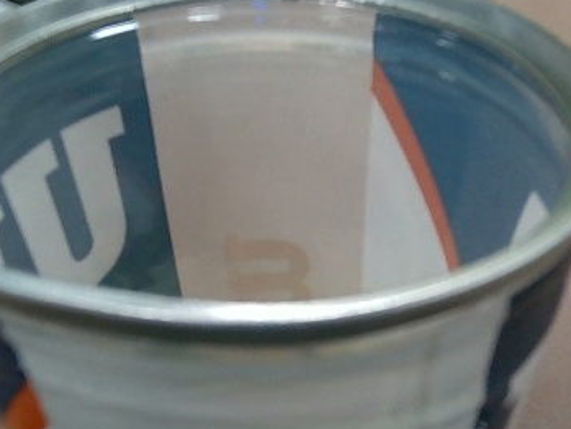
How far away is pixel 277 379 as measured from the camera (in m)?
0.07

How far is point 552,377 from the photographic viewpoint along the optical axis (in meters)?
0.29

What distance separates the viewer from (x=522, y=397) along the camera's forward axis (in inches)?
10.87

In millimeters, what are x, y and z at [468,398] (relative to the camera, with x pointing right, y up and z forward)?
(23, -23, 76)

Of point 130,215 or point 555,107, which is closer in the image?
point 555,107

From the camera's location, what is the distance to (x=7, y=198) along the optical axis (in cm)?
12.4

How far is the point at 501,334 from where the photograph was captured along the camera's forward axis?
7.3cm

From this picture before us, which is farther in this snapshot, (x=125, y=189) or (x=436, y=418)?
(x=125, y=189)

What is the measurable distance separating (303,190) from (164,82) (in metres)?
0.04

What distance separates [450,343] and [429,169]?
7.4cm

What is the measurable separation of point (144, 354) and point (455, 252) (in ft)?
0.29

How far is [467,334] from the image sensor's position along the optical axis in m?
0.07

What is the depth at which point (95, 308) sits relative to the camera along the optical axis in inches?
2.51

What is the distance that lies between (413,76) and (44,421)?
96mm

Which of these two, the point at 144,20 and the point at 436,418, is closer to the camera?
the point at 436,418

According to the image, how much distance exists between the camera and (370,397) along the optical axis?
6.9cm

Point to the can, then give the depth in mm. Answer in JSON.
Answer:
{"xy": [246, 356], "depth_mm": 64}

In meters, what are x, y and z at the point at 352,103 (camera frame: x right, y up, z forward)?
(0.015, 0.024, 0.142)
